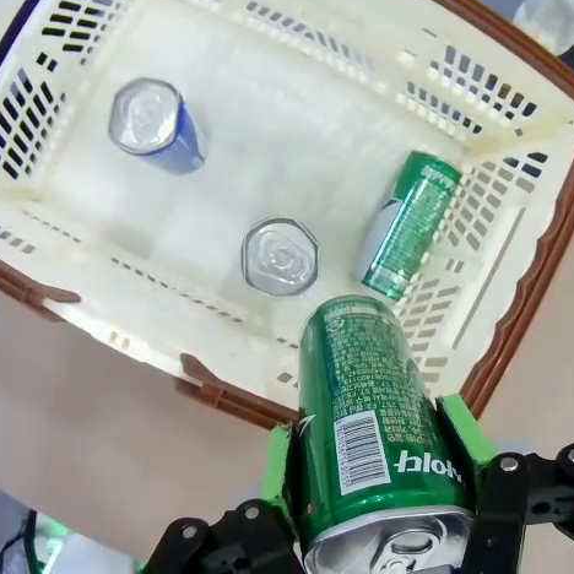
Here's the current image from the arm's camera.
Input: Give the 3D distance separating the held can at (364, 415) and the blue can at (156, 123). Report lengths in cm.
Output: 23.0
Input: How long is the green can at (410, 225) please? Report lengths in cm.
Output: 13.1
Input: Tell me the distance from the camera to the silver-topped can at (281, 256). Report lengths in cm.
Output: 28.9
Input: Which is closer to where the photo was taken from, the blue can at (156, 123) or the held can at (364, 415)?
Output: held can
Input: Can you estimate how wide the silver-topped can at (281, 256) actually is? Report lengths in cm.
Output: 5.1
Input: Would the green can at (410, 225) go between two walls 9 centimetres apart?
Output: yes
